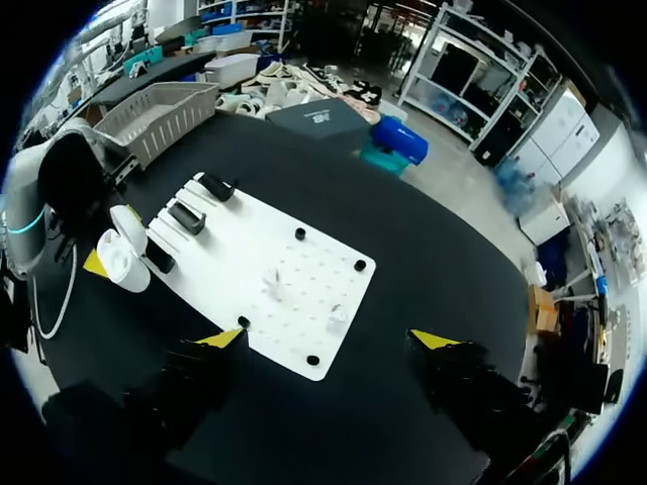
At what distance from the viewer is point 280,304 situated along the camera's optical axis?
21.8 cm

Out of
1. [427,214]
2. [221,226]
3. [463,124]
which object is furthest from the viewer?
[463,124]

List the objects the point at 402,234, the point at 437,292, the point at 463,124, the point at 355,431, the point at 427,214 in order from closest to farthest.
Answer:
1. the point at 355,431
2. the point at 437,292
3. the point at 402,234
4. the point at 427,214
5. the point at 463,124

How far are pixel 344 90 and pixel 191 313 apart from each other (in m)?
1.215

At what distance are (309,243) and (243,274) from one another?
8.7 cm

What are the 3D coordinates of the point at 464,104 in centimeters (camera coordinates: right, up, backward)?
(176.7, 193.5, -182.4)

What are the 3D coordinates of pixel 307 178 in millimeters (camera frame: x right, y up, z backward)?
(-31, 116, -312)

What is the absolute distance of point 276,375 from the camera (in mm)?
191

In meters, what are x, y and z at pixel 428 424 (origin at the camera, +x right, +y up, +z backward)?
(0.130, -0.223, -0.187)

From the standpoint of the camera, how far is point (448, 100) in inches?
75.92

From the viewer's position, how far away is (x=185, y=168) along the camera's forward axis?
0.282m

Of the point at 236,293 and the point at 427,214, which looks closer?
the point at 236,293

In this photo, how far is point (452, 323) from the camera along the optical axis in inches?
9.99

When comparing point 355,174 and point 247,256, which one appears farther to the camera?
point 355,174

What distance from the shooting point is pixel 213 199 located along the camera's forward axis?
0.843 feet

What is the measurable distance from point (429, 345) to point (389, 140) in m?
1.246

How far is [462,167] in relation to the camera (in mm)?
1893

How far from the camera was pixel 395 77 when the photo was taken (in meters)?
2.745

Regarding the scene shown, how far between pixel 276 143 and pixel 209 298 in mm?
282

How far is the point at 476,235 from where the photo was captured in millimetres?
342

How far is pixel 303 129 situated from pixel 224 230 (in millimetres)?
487

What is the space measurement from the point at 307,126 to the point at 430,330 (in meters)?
0.634

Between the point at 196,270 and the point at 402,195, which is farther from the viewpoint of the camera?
the point at 402,195
